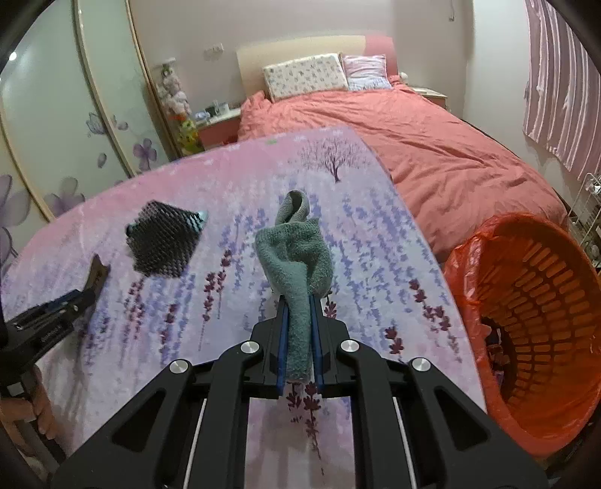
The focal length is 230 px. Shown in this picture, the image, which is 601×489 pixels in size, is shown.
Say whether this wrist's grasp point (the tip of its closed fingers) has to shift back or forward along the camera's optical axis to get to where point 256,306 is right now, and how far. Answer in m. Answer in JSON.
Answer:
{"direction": "forward", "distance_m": 0.034}

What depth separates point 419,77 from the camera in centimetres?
177.6

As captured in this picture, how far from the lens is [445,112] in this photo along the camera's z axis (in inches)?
45.97

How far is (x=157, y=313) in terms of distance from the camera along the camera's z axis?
167 mm

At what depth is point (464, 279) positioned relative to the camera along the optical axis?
160mm

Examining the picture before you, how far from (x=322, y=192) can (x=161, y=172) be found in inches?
13.31

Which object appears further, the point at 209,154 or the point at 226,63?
the point at 226,63

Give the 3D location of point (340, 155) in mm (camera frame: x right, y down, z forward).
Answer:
(56, -123, 301)

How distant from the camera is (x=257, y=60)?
5.030ft

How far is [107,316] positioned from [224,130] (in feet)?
6.34

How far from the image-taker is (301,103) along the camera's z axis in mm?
1515

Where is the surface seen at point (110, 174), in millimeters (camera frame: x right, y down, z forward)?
(-1272, -472, 1120)

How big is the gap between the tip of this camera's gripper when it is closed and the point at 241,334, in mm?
52

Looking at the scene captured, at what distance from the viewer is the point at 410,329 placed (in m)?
0.13

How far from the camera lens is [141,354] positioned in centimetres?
14.1

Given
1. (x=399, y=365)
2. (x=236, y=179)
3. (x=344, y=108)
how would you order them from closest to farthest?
(x=399, y=365), (x=236, y=179), (x=344, y=108)

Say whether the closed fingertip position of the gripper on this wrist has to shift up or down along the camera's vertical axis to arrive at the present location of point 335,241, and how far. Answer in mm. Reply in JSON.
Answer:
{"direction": "up", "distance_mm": 39}

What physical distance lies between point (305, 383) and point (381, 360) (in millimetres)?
72

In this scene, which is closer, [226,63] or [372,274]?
[372,274]

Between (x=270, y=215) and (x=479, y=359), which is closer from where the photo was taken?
(x=479, y=359)

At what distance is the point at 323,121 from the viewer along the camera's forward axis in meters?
1.16

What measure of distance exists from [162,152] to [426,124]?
7.164ft

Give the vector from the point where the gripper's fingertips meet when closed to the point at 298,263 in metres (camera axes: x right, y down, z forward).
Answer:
(-0.002, -0.026, 0.001)

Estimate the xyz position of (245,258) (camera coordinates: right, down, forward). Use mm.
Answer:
(-47, 12, 196)

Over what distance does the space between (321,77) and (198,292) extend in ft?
6.63

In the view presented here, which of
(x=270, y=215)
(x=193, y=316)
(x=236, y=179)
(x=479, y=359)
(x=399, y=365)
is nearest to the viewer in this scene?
(x=399, y=365)

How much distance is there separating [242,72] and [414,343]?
2.23 meters
